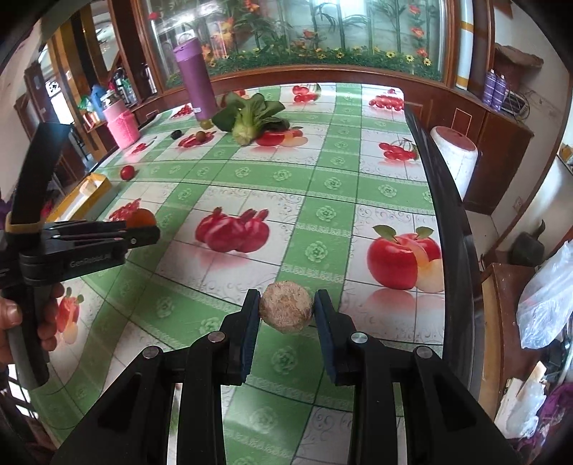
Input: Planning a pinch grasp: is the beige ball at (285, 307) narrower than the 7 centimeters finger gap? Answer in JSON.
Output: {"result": true}
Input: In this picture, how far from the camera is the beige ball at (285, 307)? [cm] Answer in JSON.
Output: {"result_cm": 11.1}
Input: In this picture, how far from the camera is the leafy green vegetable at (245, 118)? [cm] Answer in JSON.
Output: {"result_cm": 32.6}
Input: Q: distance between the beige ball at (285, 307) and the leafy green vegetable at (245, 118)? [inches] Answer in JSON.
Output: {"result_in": 12.9}
